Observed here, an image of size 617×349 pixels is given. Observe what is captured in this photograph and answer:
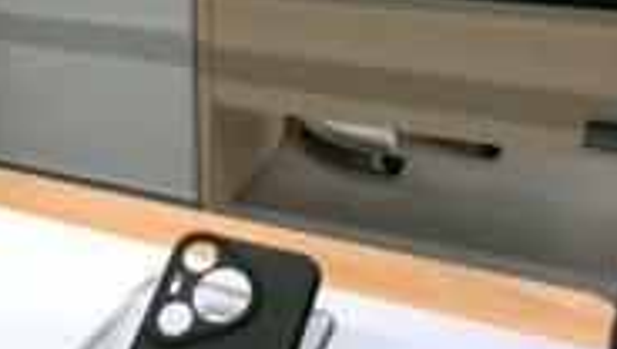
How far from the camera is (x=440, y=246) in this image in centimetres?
179.9

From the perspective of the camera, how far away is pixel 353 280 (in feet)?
1.798

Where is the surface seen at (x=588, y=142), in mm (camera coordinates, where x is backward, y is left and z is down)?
(-1479, -529, -61)

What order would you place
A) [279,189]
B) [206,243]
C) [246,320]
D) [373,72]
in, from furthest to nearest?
1. [279,189]
2. [373,72]
3. [206,243]
4. [246,320]

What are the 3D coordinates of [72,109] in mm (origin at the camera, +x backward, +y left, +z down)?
(-1769, 594, -164)

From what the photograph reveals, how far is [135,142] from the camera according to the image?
175.7 cm

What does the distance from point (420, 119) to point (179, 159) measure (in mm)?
579

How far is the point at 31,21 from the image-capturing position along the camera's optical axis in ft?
5.589

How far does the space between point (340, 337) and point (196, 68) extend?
4.148 ft

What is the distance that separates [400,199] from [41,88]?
3.237ft

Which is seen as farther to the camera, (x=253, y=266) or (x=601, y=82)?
(x=601, y=82)

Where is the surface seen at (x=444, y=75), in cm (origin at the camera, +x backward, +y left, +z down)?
(-150.9, -26.5, -19.8)

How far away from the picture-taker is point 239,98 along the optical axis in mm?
1668

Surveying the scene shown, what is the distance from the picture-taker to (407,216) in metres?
1.925

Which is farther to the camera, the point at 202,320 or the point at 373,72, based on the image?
the point at 373,72

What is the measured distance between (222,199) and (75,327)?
1427mm

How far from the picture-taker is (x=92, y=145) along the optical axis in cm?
179.8

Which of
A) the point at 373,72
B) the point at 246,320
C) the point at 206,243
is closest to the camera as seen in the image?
the point at 246,320

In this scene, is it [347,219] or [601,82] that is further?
[347,219]

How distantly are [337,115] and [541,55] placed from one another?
1.392ft

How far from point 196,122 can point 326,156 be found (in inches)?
24.98

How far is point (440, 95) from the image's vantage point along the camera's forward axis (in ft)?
5.012

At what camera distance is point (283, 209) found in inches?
75.70
